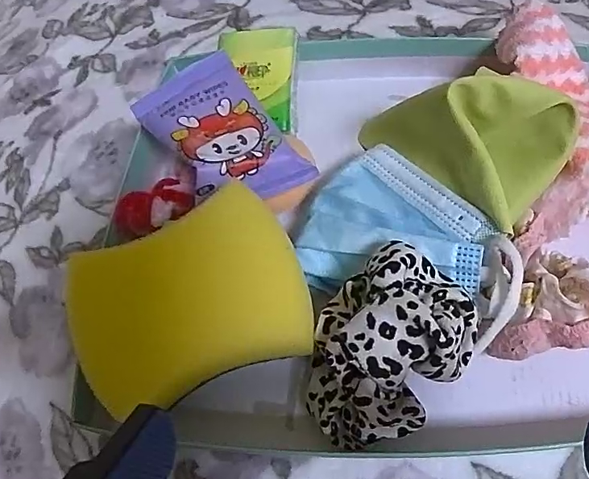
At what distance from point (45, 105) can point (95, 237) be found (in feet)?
0.546

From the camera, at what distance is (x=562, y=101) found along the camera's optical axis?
0.603 ft

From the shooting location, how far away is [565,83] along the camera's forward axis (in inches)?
9.38

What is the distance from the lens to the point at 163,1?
0.390 meters

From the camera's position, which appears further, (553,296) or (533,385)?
(533,385)

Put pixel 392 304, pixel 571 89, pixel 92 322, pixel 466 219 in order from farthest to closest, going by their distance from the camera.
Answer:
pixel 571 89
pixel 466 219
pixel 92 322
pixel 392 304

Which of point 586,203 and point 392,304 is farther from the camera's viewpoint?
point 586,203

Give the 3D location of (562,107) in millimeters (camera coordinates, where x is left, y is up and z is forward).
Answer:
(-114, 60, 188)

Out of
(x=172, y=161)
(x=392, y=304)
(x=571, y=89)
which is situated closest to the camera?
(x=392, y=304)

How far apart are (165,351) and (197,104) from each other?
0.435ft

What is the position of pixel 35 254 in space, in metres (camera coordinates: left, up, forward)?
(0.168, -0.008, 0.289)

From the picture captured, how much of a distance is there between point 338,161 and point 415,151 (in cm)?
5.3

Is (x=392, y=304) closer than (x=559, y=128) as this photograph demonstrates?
Yes

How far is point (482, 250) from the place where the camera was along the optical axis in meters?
0.193

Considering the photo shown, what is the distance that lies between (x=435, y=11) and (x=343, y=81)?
0.349 ft

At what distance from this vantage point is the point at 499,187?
19.4 centimetres

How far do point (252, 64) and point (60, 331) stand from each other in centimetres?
18.5

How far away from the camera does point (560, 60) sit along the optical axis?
23.4cm

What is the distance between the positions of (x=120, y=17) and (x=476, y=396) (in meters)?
0.405

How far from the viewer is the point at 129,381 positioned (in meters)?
0.178

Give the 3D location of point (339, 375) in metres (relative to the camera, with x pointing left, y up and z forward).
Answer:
(-0.016, -0.051, 0.181)

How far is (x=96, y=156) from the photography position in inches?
12.65

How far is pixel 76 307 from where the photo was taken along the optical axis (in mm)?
189
